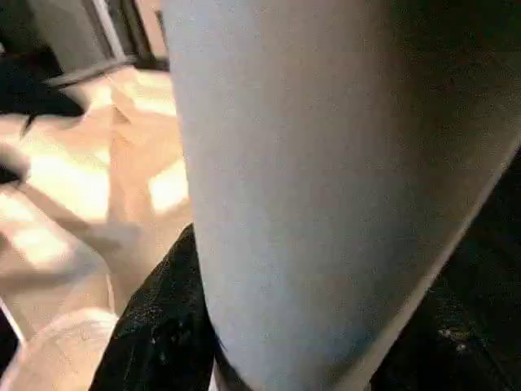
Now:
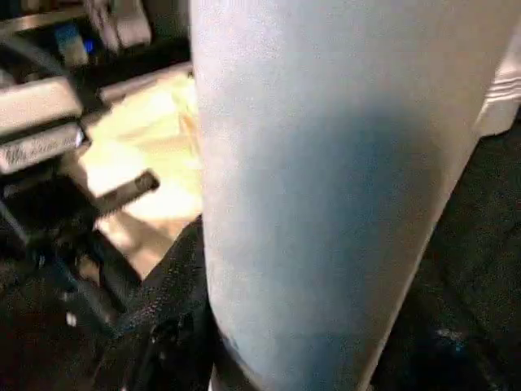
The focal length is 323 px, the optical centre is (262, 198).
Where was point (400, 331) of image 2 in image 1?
on the gripper
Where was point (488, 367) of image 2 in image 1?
on the gripper
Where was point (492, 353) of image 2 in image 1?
on the gripper
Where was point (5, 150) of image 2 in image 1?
out of view
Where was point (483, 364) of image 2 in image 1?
on the gripper
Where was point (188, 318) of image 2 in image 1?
on the gripper
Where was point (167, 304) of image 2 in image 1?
on the gripper
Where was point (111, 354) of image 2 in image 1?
on the gripper
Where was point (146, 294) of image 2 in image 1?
on the gripper
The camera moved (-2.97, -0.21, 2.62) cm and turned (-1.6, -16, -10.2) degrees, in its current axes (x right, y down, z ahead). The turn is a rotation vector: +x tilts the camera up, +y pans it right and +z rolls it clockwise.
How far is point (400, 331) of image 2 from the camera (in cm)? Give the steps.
Match in image 1: it moves with the camera, so can't triangulate
Depth ≈ 7.1 cm
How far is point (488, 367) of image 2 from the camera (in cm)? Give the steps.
Match in image 1: it moves with the camera, so can't triangulate
Depth ≈ 5.7 cm
